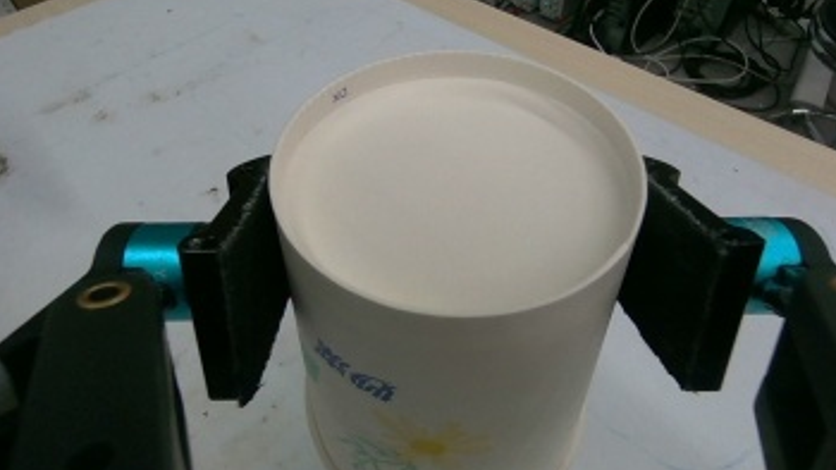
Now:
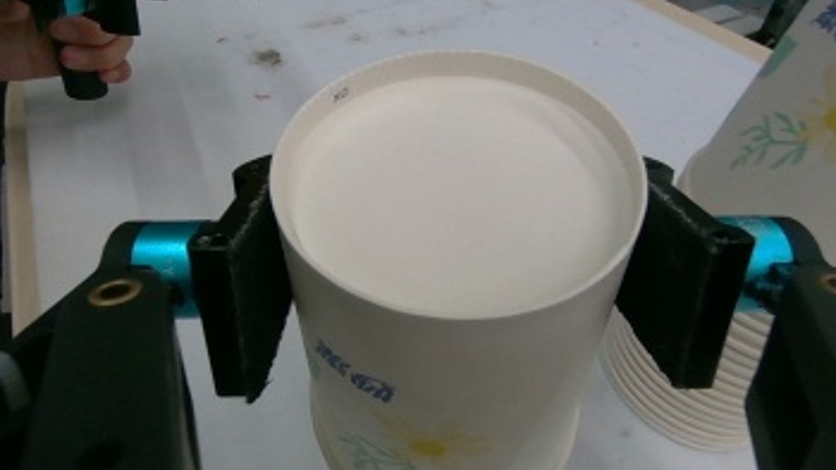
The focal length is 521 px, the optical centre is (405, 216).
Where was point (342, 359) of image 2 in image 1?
on the gripper
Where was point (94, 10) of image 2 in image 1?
out of view
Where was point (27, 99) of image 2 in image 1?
out of view
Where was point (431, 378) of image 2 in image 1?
moved
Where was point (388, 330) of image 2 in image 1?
on the gripper
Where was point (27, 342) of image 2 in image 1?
on the gripper
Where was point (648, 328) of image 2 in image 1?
on the gripper
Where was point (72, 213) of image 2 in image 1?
out of view
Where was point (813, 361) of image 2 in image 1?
on the gripper
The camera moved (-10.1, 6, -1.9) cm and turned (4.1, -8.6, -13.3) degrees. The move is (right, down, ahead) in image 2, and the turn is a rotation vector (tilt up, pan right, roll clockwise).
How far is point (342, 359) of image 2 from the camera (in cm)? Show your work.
Same point in image 1: it moves with the camera, so can't triangulate
Depth ≈ 8.5 cm
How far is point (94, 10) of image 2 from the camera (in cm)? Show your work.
Same point in image 1: out of view, so can't triangulate
Depth ≈ 21.0 cm
